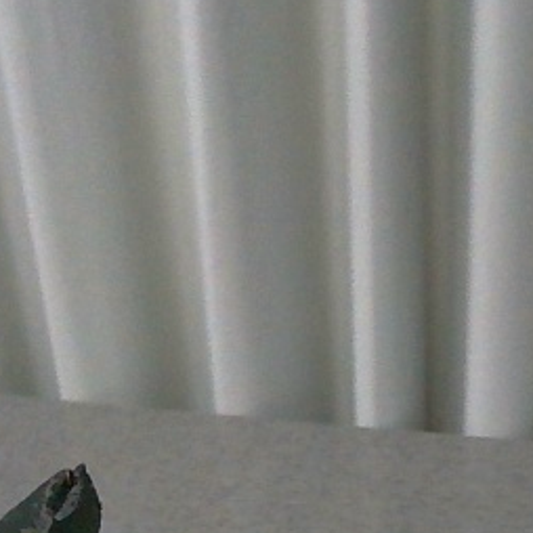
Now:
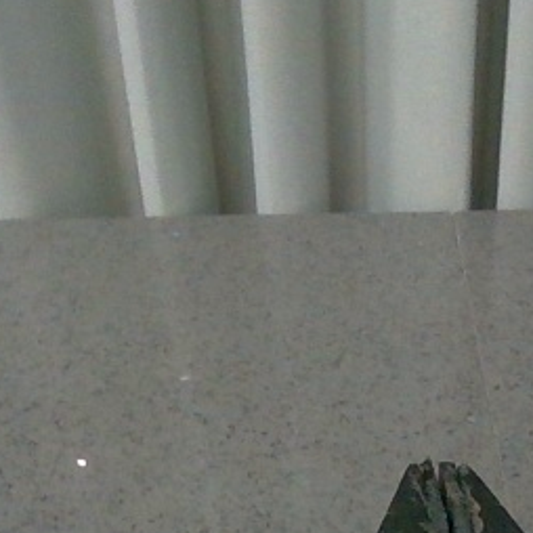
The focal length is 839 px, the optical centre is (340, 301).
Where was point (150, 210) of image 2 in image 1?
[359, 426]
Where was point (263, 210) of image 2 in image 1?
[472, 433]
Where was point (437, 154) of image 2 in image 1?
out of view
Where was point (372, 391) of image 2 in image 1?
out of view
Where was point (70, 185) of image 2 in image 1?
[286, 393]
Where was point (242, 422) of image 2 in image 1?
out of view
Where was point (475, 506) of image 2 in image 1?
on the gripper
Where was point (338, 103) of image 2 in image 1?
out of view
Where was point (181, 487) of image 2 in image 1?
out of view
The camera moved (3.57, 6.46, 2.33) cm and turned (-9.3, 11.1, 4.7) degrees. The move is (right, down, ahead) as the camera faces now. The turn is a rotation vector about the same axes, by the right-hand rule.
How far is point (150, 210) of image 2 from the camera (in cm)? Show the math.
Same point in image 1: (359, 426)
Lens distortion: small
Without the rotation = (359, 426) rotated by (9.3, -11.1, -4.7) degrees = (200, 294)
Parallax in y = 294 − 210 = 84 px
Pixels from centre = 294 − 301 = -7 px
Depth = (focal length × move down − pixels from centre × move ahead) / parallax = (839 × 6.46 − (-7) × 2.33) / 84 = (5419.94 − (-16.31)) / 84 = 5436.25 / 84 = 64.7 cm
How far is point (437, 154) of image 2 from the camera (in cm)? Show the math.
Same point in image 1: out of view, so can't triangulate
Depth ≈ 61.6 cm
